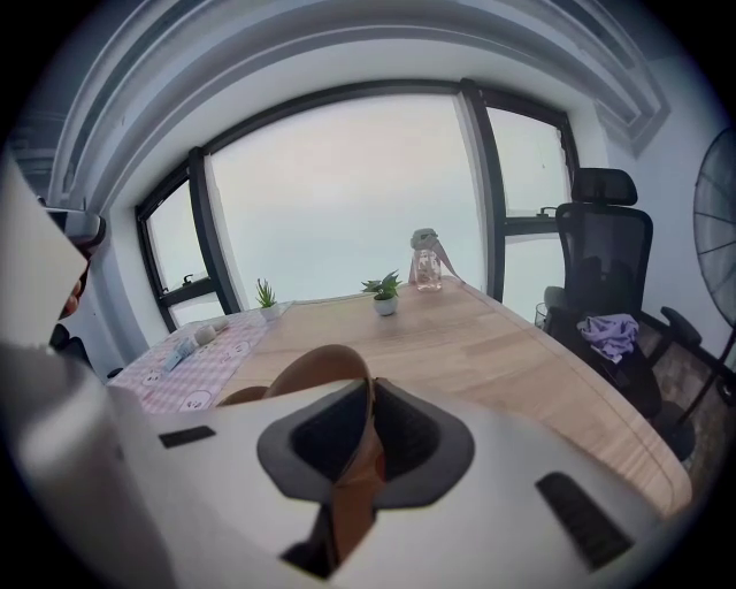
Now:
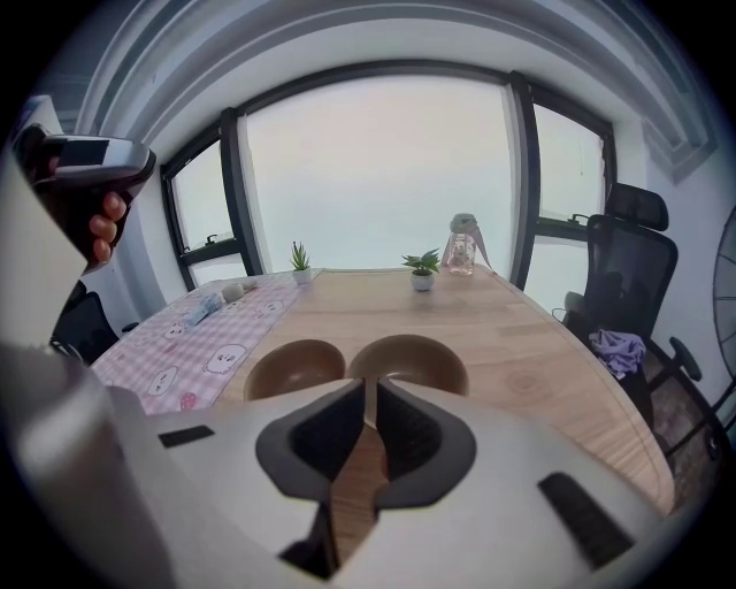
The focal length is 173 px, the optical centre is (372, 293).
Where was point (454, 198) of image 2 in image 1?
[418, 213]
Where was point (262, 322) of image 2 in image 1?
[228, 366]
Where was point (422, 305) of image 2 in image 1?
[388, 331]
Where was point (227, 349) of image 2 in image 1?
[195, 395]
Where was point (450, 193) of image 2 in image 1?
[413, 209]
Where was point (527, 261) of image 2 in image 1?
[501, 264]
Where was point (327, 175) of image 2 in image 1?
[291, 207]
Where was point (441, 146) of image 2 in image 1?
[398, 164]
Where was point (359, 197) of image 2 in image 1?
[325, 225]
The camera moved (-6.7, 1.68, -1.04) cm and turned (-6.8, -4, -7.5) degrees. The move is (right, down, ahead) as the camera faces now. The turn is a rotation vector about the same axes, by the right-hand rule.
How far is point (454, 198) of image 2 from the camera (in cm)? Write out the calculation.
In image 1: (418, 213)
Lens distortion: too large to triangulate
Estimated depth ≈ 78.5 cm
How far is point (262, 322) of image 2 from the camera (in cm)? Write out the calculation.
In image 1: (228, 366)
Lens distortion: too large to triangulate
Estimated depth ≈ 36.3 cm
